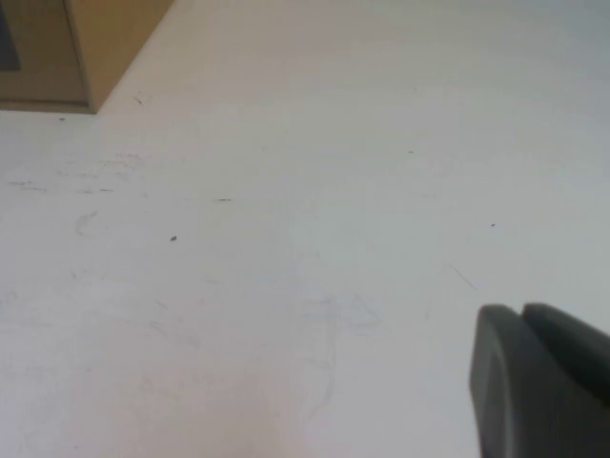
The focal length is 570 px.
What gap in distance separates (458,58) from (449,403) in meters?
0.388

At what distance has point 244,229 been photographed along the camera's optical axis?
35.2cm

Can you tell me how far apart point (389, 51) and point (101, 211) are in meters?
0.334

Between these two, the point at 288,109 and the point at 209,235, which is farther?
the point at 288,109

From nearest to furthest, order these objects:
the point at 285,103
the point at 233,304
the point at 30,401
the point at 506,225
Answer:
the point at 30,401 < the point at 233,304 < the point at 506,225 < the point at 285,103

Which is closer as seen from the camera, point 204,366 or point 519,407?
point 519,407

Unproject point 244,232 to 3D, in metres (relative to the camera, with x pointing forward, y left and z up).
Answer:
(0.350, 0.032, 0.002)

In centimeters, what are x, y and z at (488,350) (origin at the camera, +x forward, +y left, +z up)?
(10.9, -3.6, -2.2)

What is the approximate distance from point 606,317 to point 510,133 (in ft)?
0.616

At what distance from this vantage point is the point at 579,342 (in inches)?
3.76

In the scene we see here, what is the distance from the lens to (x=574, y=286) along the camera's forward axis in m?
0.318

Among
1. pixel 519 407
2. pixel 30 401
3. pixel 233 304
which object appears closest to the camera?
pixel 519 407

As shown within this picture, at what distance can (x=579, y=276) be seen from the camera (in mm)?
324

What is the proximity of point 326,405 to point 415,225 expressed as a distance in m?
0.141

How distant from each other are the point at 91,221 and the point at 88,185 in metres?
0.040

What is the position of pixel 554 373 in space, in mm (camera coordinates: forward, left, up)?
(85, -38, -20)

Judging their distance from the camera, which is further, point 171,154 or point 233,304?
point 171,154

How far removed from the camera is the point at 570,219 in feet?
1.189

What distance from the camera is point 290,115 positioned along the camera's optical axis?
0.462 meters

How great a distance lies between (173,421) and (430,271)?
0.526ft

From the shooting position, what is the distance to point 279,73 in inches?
20.53

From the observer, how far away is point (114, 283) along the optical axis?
1.034ft

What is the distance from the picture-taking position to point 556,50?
1.859ft
